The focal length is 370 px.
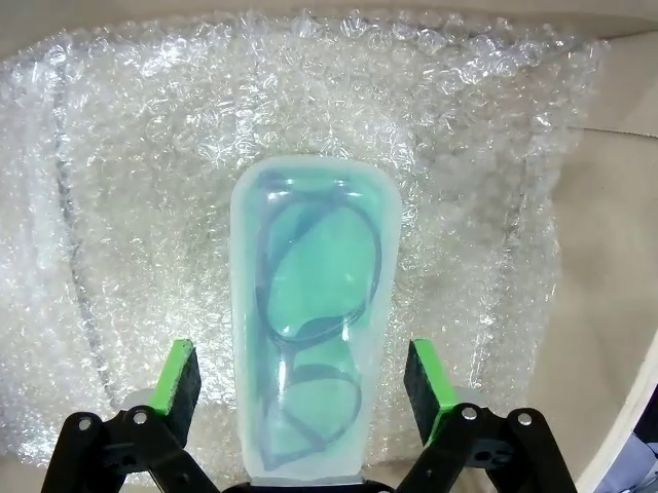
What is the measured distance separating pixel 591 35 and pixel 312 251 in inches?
5.27

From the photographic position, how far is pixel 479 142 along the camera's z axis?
14.1 centimetres

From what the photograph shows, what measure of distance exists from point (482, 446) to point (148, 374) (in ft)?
0.514

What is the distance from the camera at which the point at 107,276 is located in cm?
14.8

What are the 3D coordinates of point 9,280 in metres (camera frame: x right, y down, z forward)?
(-0.170, 0.015, 0.144)

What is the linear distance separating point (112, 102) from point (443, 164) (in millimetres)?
137

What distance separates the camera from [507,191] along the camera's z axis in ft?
0.486

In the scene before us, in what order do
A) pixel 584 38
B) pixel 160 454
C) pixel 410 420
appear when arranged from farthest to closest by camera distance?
pixel 410 420
pixel 584 38
pixel 160 454

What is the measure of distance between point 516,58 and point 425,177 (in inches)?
2.54

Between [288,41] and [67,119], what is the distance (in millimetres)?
98

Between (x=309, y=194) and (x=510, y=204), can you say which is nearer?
(x=309, y=194)

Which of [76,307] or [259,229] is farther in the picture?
[76,307]

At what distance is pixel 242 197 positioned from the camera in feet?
0.410

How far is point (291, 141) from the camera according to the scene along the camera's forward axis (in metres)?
0.134

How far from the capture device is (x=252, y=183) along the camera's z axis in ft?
0.405

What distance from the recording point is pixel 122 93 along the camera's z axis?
0.399ft

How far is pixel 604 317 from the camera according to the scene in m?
0.110

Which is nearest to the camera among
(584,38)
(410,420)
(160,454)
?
(160,454)

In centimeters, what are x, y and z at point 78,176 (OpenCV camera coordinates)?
(-10.7, -3.3, 13.2)

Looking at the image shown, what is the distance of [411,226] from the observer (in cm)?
15.3

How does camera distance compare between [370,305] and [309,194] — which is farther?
[370,305]

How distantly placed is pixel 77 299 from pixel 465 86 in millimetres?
198

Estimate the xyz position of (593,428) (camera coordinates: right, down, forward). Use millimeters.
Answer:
(103, 69, 107)
